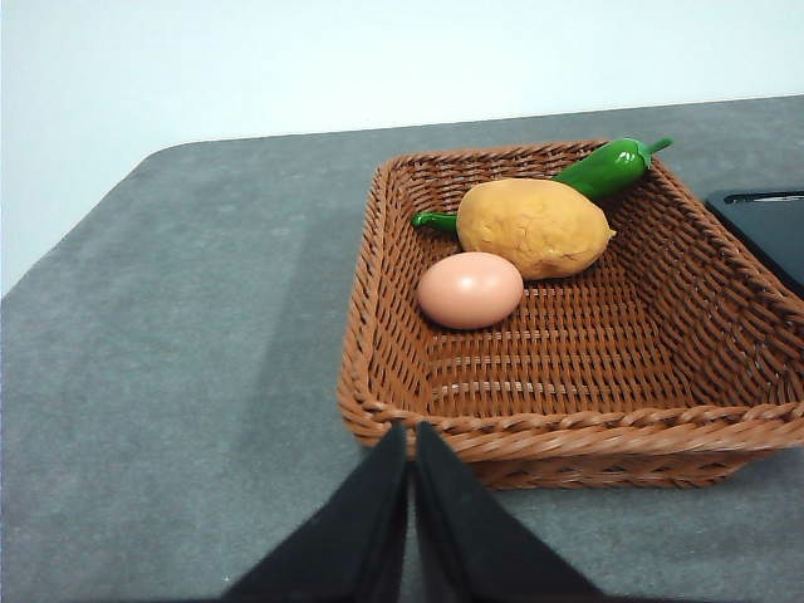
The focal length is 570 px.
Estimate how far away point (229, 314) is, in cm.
37.5
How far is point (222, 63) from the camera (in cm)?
64.6
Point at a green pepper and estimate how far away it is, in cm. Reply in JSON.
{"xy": [616, 163], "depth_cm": 37.1}
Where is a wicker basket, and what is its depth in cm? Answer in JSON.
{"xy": [648, 369], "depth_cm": 29.2}
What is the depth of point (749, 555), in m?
0.22
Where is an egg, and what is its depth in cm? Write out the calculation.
Pixel: (470, 289)
Endpoints: (417, 290), (523, 290)
Size in pixels = 523 - 417 = 106 px
True size ≈ 5.8 cm
Depth = focal length * true size / size in pixels = 570 * 5.8 / 106 = 31.2 cm
